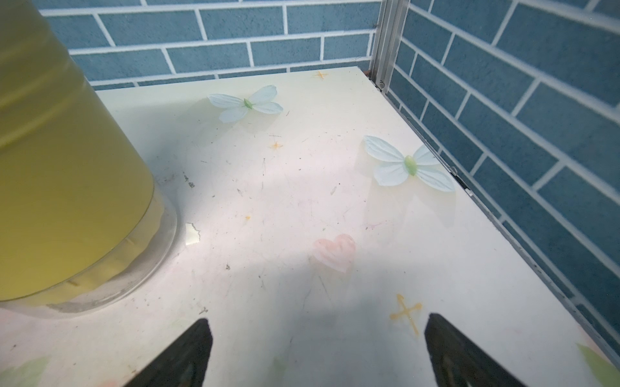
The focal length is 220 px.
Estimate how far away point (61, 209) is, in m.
0.10
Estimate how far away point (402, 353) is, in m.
0.15
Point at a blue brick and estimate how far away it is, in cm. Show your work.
Position in the image: (237, 22)
Edges: (204, 25), (282, 20)
Size in the image = sqrt((282 - 204)^2 + (25 - 20)^2) = 78 px
Actual size ≈ 11.6 cm
Distance from the camera = focal length * actual size / size in the image = 220 * 11.6 / 78 = 32.7 cm
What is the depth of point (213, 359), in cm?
14.1
